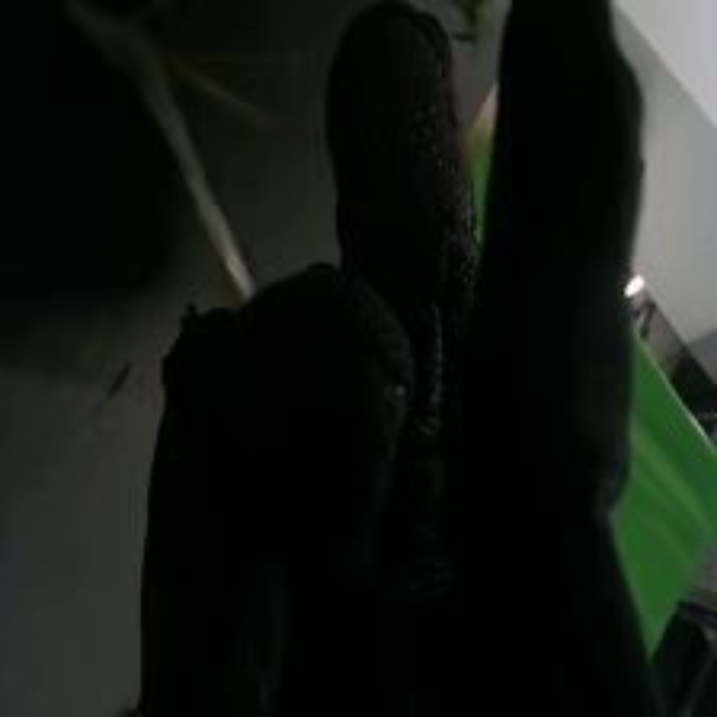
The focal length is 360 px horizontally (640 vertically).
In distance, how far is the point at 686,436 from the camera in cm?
125.6

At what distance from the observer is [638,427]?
1261 millimetres

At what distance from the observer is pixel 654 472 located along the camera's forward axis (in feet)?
4.105

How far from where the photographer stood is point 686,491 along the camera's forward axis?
1247 mm

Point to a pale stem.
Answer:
(200, 190)

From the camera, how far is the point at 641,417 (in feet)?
4.145

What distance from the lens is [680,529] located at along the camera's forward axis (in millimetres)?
1243

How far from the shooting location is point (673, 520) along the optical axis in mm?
1243

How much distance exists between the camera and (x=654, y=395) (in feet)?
4.164
